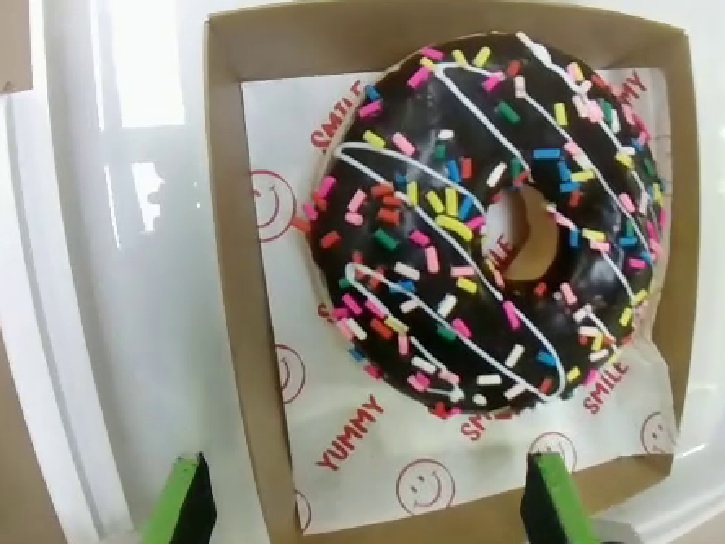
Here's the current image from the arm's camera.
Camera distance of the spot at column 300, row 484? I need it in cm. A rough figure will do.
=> about 15 centimetres
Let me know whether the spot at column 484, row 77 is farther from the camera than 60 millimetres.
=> yep
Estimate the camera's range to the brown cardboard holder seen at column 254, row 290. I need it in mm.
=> about 136 millimetres
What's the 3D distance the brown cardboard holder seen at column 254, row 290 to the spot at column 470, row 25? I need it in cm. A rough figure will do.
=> about 8 centimetres
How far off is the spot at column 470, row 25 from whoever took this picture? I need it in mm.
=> about 125 millimetres
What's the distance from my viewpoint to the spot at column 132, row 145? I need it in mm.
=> about 127 millimetres
